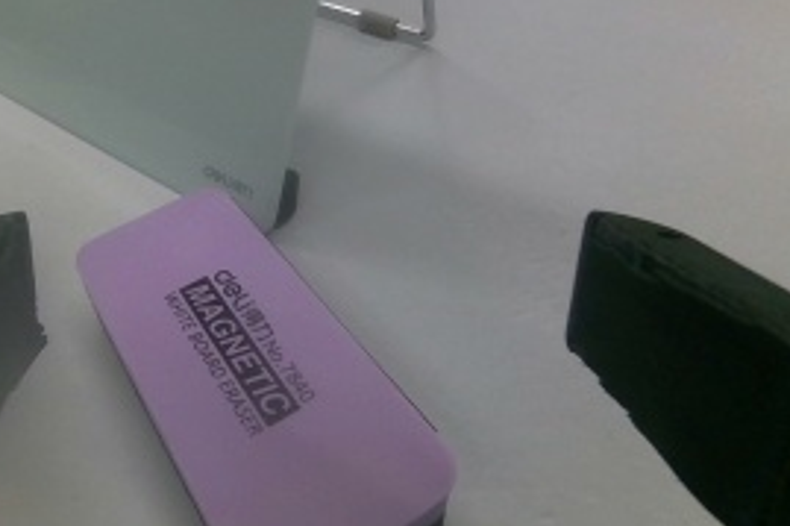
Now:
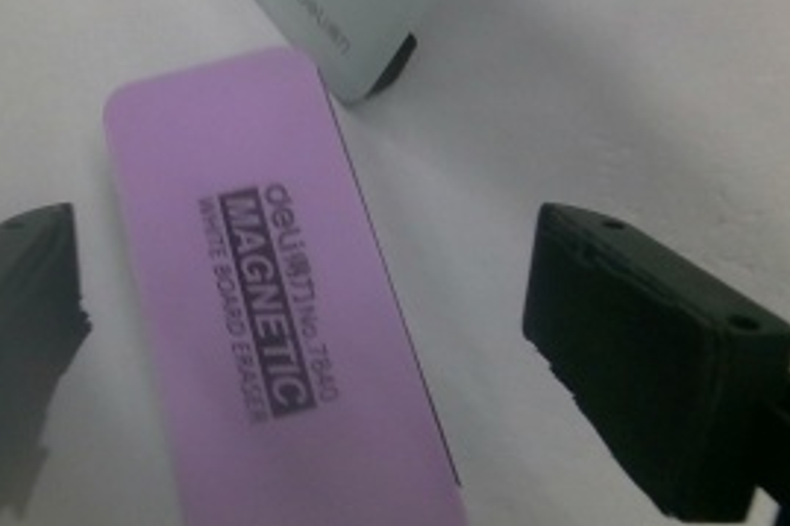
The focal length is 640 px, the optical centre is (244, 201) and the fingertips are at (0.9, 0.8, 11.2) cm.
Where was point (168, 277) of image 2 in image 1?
[153, 351]
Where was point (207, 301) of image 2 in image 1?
[190, 360]
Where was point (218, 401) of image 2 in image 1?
[219, 428]
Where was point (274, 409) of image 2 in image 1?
[266, 420]
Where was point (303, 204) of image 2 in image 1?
[247, 278]
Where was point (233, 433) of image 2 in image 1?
[238, 448]
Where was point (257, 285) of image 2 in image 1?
[226, 338]
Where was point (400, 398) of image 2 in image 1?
[364, 381]
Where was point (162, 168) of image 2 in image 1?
[131, 285]
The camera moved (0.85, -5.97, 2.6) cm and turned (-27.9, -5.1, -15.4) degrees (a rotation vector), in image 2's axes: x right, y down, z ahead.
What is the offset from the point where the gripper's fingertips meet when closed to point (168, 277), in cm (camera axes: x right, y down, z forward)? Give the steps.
In image 1: (153, 351)
Lens distortion: small
Without the rotation = (153, 351) rotated by (27.9, 5.1, 15.4) degrees = (216, 14)
Parallax in y = 14 − 277 = -263 px
Pixels from centre = 14 − 201 = -187 px
Depth = (focal length × move down − pixels from centre × move ahead) ÷ parallax = (640 × (-5.97) − (-187) × 2.6) ÷ (-263) = (-3820.8 − (-486.2)) ÷ (-263) = -3334.6 ÷ (-263) = 12.7 cm
Right of the camera = (x − centre x) × depth ÷ focal length = (168 − 244) × 12.7 ÷ 640 = -1.5 cm
Down from the camera = (y − centre y) × depth ÷ focal length = (277 − 201) × 12.7 ÷ 640 = 1.5 cm
From the fingertips = (right, down, depth) − fingertips = (-1.5, 1.5, 12.7) − (0.9, 0.8, 11.2) = (-2.4, 0.7, 1.5) cm
Between the fingers? maybe
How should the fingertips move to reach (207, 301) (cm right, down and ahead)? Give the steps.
In image 1: (190, 360)
Lens distortion: small
Without the rotation = (190, 360) rotated by (27.9, 5.1, 15.4) degrees = (250, 33)
Parallax in y = 33 − 301 = -268 px
Pixels from centre = 33 − 201 = -168 px
Depth = (focal length × move down − pixels from centre × move ahead) ÷ parallax = (640 × (-5.97) − (-168) × 2.6) ÷ (-268) = (-3820.8 − (-436.8)) ÷ (-268) = -3384 ÷ (-268) = 12.6 cm
Right of the camera = (x − centre x) × depth ÷ focal length = (207 − 244) × 12.6 ÷ 640 = -0.7 cm
Down from the camera = (y − centre y) × depth ÷ focal length = (301 − 201) × 12.6 ÷ 640 = 2.0 cm
From the fingertips = (right, down, depth) − fingertips = (-0.7, 2.0, 12.6) − (0.9, 0.8, 11.2) = (-1.6, 1.2, 1.4) cm
Between the fingers? maybe
